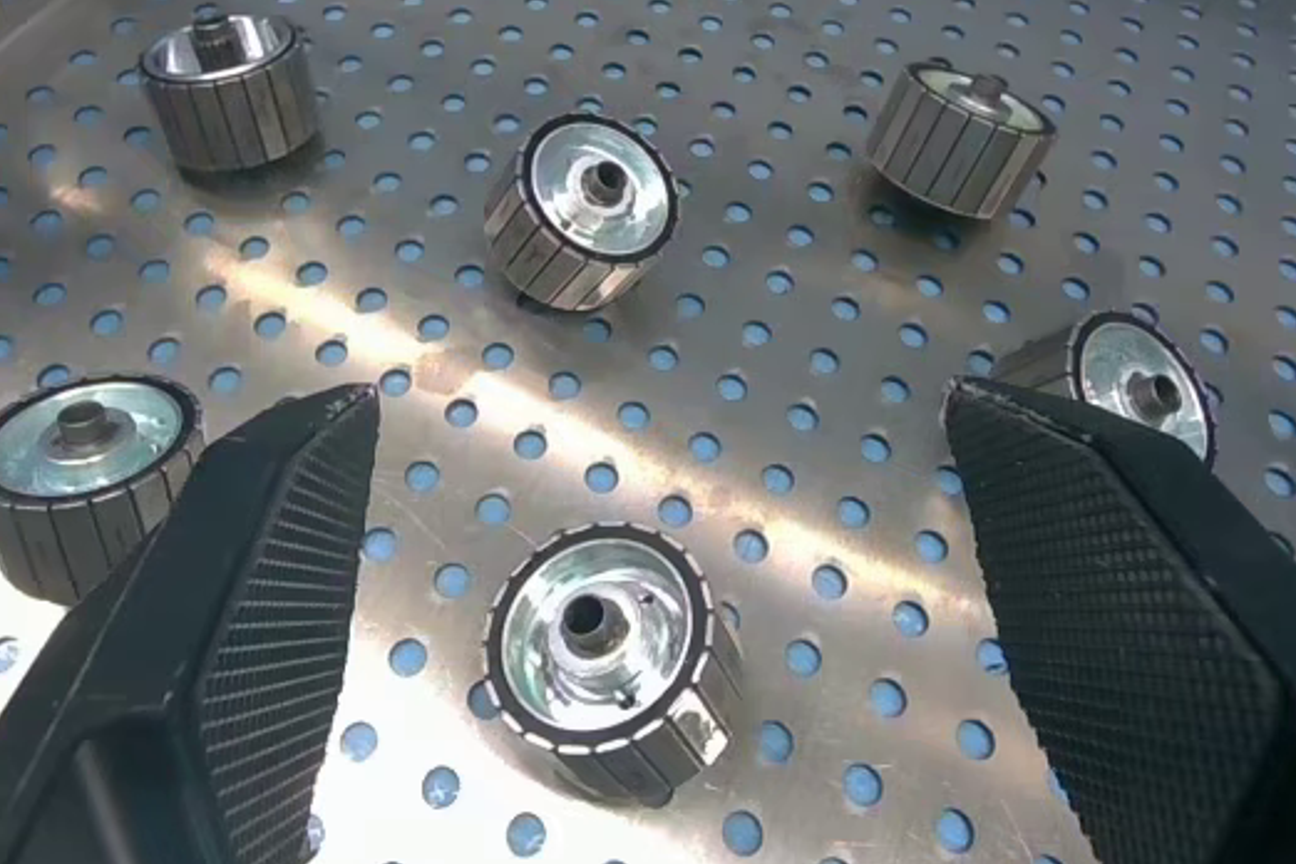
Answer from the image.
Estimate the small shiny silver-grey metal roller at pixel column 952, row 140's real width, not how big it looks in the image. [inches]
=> 1.5
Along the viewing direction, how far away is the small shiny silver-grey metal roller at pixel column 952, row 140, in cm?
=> 23.7
